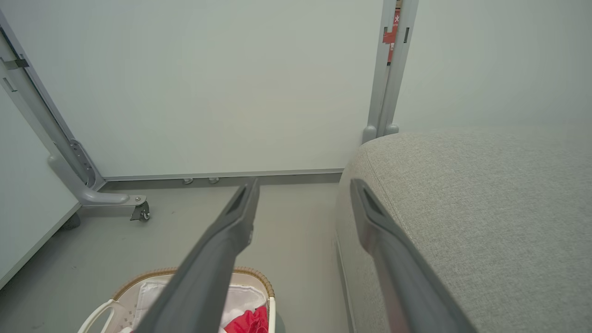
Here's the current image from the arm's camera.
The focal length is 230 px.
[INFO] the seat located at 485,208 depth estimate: 0.248 meters
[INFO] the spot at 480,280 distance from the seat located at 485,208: 0.093 meters
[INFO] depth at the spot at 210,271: 0.066 meters
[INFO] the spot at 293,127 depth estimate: 0.724 meters
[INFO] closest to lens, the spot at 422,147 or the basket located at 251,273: the spot at 422,147
